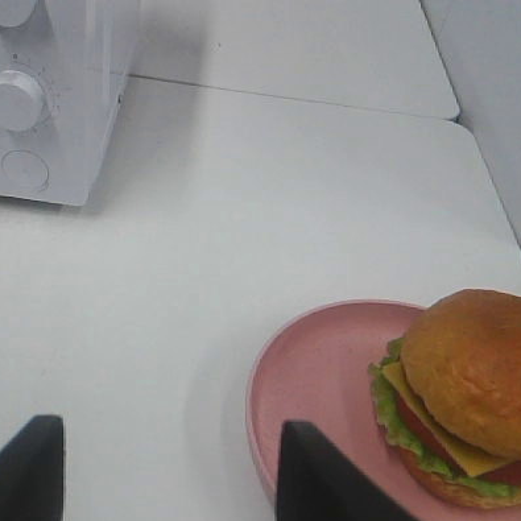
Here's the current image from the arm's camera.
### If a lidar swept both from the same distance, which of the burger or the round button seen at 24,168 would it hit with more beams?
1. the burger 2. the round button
1.

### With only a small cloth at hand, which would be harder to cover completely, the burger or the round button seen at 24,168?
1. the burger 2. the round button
1.

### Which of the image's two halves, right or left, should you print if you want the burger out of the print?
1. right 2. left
2.

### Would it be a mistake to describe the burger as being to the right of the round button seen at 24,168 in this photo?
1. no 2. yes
1.

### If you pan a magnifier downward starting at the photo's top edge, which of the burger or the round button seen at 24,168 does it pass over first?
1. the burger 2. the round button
2.

